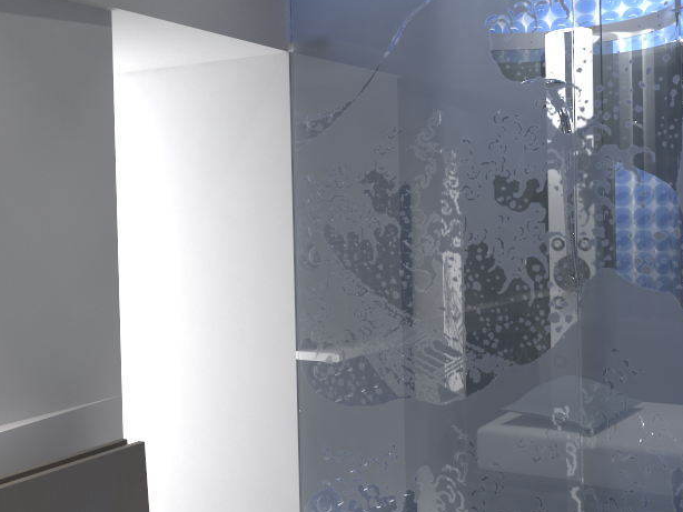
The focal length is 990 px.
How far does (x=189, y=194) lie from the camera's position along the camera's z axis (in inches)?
151

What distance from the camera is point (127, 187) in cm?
399

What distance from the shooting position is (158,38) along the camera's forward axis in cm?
321

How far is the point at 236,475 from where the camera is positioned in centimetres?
380

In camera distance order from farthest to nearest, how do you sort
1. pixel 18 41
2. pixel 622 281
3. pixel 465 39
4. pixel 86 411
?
pixel 465 39, pixel 622 281, pixel 86 411, pixel 18 41

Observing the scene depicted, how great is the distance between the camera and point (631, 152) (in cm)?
299

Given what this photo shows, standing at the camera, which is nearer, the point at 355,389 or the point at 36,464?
the point at 36,464

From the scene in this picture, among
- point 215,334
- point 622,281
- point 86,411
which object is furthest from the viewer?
point 215,334

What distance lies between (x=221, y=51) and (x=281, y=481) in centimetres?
161

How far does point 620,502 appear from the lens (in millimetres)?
3063

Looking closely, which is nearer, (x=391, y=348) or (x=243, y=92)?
(x=391, y=348)

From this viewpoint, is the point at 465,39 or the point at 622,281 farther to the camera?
the point at 465,39

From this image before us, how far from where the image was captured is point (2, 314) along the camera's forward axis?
7.89ft

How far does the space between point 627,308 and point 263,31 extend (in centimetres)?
152

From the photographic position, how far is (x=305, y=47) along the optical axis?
353 cm

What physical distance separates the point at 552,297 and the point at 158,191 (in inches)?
64.2

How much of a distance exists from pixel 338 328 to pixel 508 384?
638 millimetres

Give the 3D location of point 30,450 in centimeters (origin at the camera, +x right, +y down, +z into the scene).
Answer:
(-78, 49, 243)

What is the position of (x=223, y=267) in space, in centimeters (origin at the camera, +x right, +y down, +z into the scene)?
(-46, 4, 378)

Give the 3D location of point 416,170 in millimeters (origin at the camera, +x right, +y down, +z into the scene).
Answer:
(251, -289, 3349)

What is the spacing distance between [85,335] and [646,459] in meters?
1.69

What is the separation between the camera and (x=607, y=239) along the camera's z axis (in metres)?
3.04

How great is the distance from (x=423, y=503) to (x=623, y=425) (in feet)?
2.45
